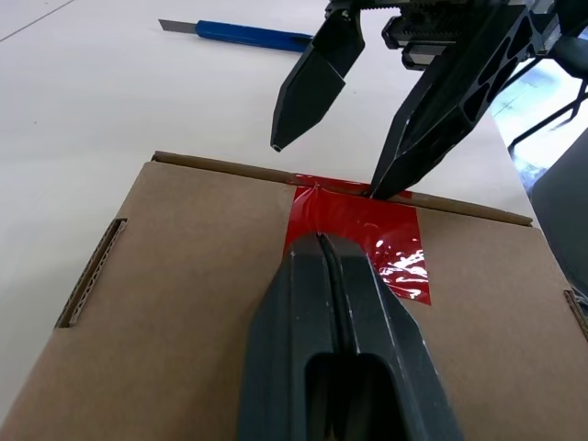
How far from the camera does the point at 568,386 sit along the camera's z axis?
9.1cm

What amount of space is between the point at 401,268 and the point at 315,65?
0.109 metres

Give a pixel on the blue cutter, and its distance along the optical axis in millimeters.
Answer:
[247, 35], 339 millimeters

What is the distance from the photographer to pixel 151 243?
0.104 meters

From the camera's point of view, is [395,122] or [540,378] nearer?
[540,378]

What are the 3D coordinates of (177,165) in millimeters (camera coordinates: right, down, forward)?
(-40, -20, 126)

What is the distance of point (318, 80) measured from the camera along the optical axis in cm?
17.3

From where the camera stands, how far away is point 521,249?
0.120 metres

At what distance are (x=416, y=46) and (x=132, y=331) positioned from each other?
6.03 inches

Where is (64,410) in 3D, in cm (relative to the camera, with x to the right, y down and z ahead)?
(-4.7, 3.9, 7.4)

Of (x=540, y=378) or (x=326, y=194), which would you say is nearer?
(x=540, y=378)

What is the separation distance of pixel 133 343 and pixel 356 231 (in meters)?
0.071

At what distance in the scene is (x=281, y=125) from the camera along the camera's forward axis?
17.0cm

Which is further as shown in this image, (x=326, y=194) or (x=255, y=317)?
(x=326, y=194)

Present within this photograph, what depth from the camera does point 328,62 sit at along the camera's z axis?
173 millimetres

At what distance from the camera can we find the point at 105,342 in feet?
0.276

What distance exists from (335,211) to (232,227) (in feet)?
0.113

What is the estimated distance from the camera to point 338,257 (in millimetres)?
75

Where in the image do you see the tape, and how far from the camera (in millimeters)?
(368, 231), 117 millimeters
